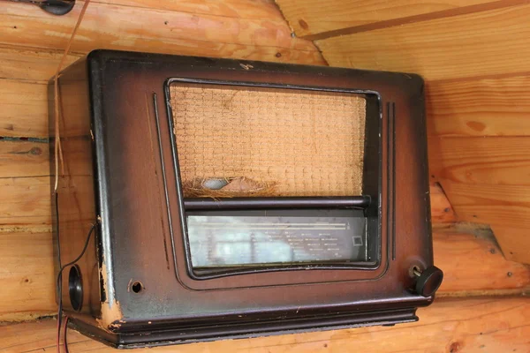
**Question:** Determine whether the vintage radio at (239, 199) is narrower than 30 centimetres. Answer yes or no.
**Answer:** No.

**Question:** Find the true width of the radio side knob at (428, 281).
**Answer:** About 5 centimetres.

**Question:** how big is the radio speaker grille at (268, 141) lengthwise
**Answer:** About 29 centimetres.

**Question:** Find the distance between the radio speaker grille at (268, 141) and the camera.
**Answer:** About 176 centimetres.

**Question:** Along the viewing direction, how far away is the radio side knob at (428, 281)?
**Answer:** About 178 centimetres.

